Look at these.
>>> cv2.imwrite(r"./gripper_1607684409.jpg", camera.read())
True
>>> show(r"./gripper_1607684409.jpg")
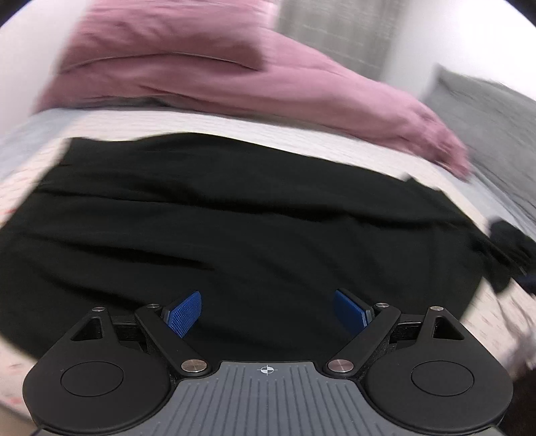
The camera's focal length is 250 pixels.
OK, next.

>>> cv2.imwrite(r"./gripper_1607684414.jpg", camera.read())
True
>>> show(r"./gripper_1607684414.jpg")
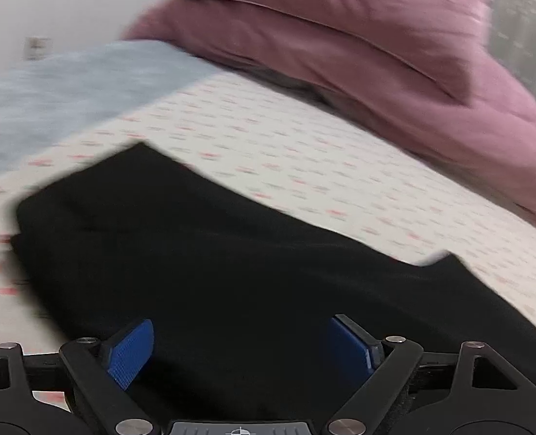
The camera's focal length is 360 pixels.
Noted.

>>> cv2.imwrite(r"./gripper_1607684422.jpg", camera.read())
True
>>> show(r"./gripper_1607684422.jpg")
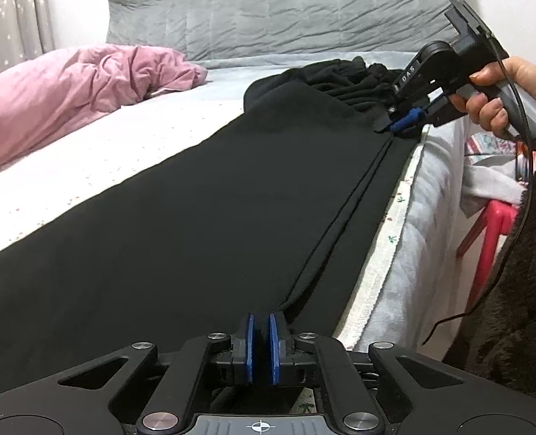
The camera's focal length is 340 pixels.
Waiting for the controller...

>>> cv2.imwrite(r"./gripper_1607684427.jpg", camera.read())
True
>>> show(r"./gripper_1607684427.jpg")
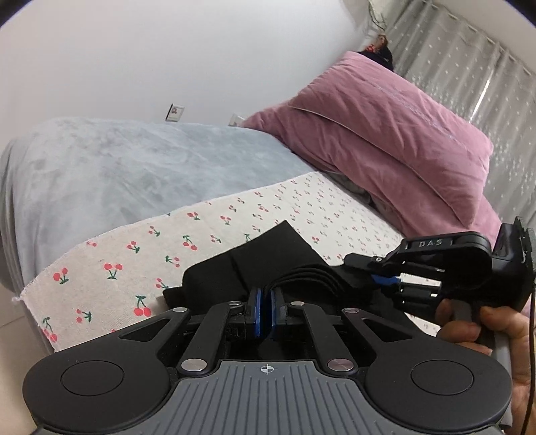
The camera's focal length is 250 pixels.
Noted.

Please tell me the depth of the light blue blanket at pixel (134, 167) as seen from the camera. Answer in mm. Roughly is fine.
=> 259mm.
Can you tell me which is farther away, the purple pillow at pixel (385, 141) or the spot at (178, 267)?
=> The purple pillow at pixel (385, 141).
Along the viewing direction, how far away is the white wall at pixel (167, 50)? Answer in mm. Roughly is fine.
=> 794mm.
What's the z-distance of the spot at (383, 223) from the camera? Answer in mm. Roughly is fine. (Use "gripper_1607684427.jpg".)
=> 620mm.
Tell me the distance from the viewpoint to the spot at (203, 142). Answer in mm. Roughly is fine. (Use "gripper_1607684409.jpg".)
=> 424mm.
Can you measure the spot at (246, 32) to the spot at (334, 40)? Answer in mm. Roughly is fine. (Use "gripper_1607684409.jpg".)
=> 2001mm.
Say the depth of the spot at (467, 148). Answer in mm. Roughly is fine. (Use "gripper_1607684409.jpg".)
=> 1102mm.
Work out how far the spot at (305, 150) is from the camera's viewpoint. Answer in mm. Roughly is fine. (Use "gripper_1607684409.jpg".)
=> 538mm.
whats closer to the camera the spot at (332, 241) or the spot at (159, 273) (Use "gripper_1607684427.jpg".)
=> The spot at (159, 273).
